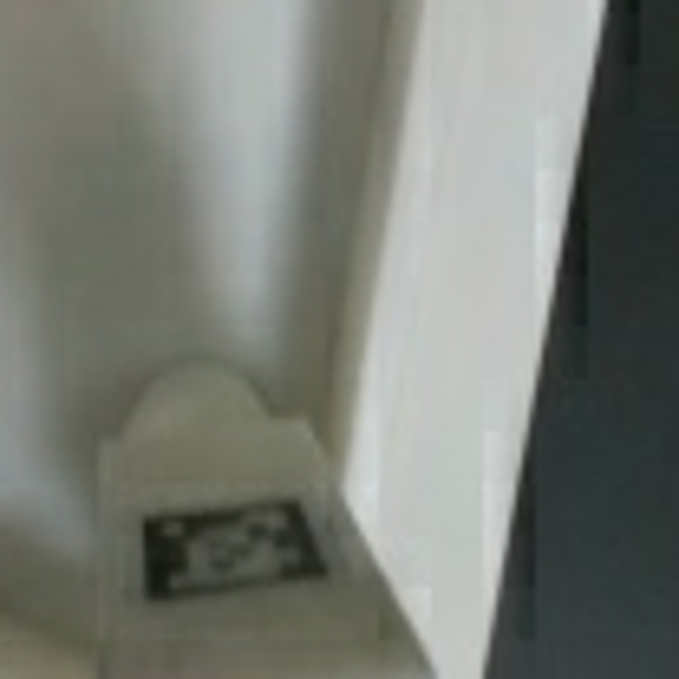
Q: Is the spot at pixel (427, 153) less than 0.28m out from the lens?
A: yes
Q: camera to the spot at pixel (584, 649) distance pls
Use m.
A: roughly 0.200m
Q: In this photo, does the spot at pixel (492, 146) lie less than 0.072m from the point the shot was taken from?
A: no
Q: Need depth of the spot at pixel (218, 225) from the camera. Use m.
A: roughly 0.178m
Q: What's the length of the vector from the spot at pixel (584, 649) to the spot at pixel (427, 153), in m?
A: roughly 0.073m
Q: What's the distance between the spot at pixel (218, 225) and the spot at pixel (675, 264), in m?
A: roughly 0.084m
